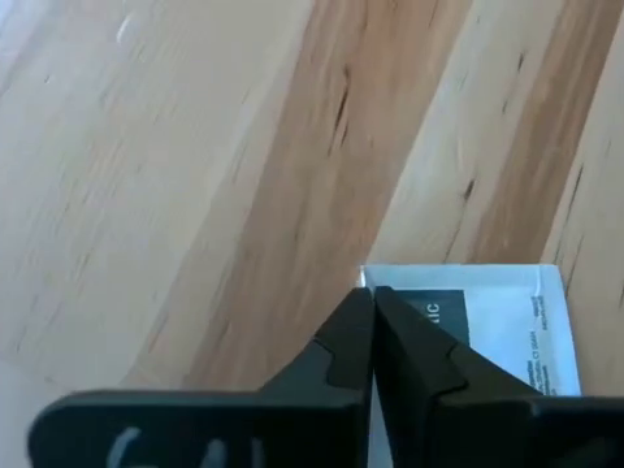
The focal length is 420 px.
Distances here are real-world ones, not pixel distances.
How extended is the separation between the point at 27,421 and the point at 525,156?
121 millimetres

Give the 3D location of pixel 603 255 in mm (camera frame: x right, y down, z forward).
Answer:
(64, 5, 87)

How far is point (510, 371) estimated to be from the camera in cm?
8.6

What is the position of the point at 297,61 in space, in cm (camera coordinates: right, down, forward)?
(-0.3, -3.9, 9.6)

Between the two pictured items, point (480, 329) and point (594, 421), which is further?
point (480, 329)

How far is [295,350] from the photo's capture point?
0.089m

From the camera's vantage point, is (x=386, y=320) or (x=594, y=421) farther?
(x=386, y=320)

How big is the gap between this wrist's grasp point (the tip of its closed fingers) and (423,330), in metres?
0.031

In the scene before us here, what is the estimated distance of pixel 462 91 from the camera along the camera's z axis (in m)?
0.093

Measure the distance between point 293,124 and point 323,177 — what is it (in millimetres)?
14

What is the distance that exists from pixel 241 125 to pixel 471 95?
2.05 inches

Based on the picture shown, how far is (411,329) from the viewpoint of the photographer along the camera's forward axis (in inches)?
3.12

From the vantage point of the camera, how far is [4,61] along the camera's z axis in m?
0.099

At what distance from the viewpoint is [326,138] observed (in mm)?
93

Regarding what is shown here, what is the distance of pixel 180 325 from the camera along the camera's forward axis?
91 millimetres

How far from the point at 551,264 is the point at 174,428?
0.273 ft

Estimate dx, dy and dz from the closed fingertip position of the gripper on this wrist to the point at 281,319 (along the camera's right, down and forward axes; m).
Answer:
(-0.023, -0.002, -0.019)

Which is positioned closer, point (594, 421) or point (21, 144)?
point (594, 421)

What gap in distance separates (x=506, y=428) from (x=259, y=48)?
8.9cm

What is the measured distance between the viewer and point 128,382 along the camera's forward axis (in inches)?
3.56

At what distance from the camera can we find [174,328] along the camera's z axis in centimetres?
9.1

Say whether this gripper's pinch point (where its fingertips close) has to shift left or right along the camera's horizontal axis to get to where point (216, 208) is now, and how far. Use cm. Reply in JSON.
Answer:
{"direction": "left", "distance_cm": 3.8}

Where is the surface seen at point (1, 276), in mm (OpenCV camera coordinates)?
(-67, 9, 94)

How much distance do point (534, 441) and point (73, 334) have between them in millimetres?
90
